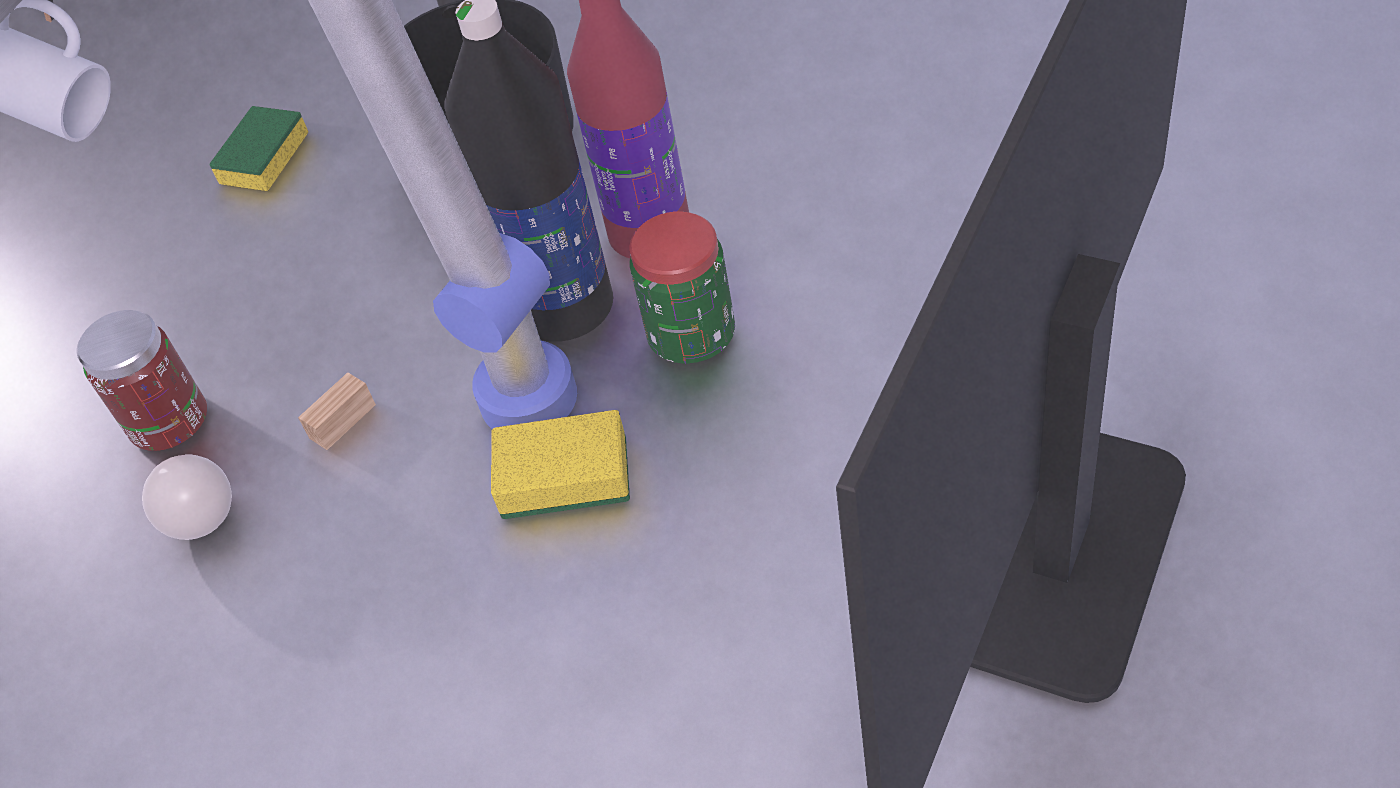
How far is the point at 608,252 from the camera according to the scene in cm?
135.1

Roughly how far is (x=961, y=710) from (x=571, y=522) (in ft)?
1.085

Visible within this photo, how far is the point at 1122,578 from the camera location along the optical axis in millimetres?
1066

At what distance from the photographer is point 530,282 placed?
3.740 feet

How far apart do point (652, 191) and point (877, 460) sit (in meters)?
0.725

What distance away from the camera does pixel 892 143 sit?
139.2cm

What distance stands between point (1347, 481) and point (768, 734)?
1.511 feet

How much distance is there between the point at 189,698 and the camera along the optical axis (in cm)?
111.5

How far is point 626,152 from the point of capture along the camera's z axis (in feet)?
4.073

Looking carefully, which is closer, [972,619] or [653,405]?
[972,619]

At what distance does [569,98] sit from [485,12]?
0.381 metres

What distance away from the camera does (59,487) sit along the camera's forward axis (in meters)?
1.261

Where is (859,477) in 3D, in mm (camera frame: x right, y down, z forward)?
(60, 32, 575)

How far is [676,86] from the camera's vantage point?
1483 mm

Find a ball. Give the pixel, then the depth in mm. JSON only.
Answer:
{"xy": [186, 497], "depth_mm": 1161}

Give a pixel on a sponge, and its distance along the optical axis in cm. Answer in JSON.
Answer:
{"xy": [259, 148], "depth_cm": 146.4}

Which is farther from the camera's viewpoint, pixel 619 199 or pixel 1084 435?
pixel 619 199

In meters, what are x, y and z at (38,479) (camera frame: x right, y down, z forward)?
(-0.553, 0.071, 1.269)
